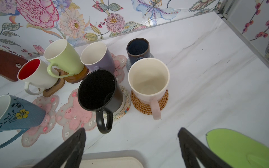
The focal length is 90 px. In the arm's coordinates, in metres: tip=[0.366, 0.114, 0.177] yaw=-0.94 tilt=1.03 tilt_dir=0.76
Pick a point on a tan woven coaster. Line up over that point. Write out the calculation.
Tan woven coaster: at (164, 102)
Where the gripper would land: (144, 137)
Gap right in the picture ~ 0.061 m
Gap up in the picture ~ 0.077 m
Picture right, in the arm's axes = (cos(yaw), sin(yaw)) = (cos(-0.94), sin(-0.94)) = (0.590, -0.808)
Picture up, in the arm's axes = (-sin(yaw), cos(yaw)) = (0.808, 0.590)
Move = gap right * picture right + gap up * picture up = 0.061 * (0.590, -0.808) + 0.077 * (0.808, 0.590) = (0.098, -0.004) m
New position = tip + move = (0.366, 0.114) + (0.098, -0.004) = (0.464, 0.110) m
Distance to move = sqrt(0.098**2 + (-0.004)**2) = 0.098 m
Already lined up (within 0.02 m)? 0.098 >= 0.02, so no
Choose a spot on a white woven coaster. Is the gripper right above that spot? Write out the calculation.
White woven coaster: at (125, 107)
Where the gripper would land: (144, 137)
Gap right in the picture ~ -0.050 m
Gap up in the picture ~ 0.071 m
Picture right, in the arm's axes = (cos(yaw), sin(yaw)) = (cos(-0.94), sin(-0.94)) = (0.590, -0.808)
Picture up, in the arm's axes = (-sin(yaw), cos(yaw)) = (0.808, 0.590)
Move = gap right * picture right + gap up * picture up = -0.050 * (0.590, -0.808) + 0.071 * (0.808, 0.590) = (0.028, 0.082) m
New position = tip + move = (0.366, 0.114) + (0.028, 0.082) = (0.394, 0.196) m
Distance to move = sqrt(0.028**2 + 0.082**2) = 0.087 m
Lined up (within 0.02 m)? 0.087 >= 0.02, so no
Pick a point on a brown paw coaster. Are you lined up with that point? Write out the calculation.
Brown paw coaster: at (53, 89)
Where the gripper would land: (144, 137)
Gap right in the picture ~ -0.337 m
Gap up in the picture ~ 0.153 m
Picture right, in the arm's axes = (cos(yaw), sin(yaw)) = (cos(-0.94), sin(-0.94)) = (0.590, -0.808)
Picture up, in the arm's axes = (-sin(yaw), cos(yaw)) = (0.808, 0.590)
Move = gap right * picture right + gap up * picture up = -0.337 * (0.590, -0.808) + 0.153 * (0.808, 0.590) = (-0.075, 0.363) m
New position = tip + move = (0.366, 0.114) + (-0.075, 0.363) = (0.291, 0.477) m
Distance to move = sqrt((-0.075)**2 + 0.363**2) = 0.371 m
Lined up (within 0.02 m)? 0.371 >= 0.02, so no
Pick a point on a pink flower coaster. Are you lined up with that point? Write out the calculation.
Pink flower coaster: at (36, 131)
Where the gripper would land: (144, 137)
Gap right in the picture ~ -0.345 m
Gap up in the picture ~ 0.021 m
Picture right, in the arm's axes = (cos(yaw), sin(yaw)) = (cos(-0.94), sin(-0.94)) = (0.590, -0.808)
Picture up, in the arm's axes = (-sin(yaw), cos(yaw)) = (0.808, 0.590)
Move = gap right * picture right + gap up * picture up = -0.345 * (0.590, -0.808) + 0.021 * (0.808, 0.590) = (-0.187, 0.291) m
New position = tip + move = (0.366, 0.114) + (-0.187, 0.291) = (0.179, 0.405) m
Distance to move = sqrt((-0.187)**2 + 0.291**2) = 0.346 m
Lined up (within 0.02 m)? 0.346 >= 0.02, so no
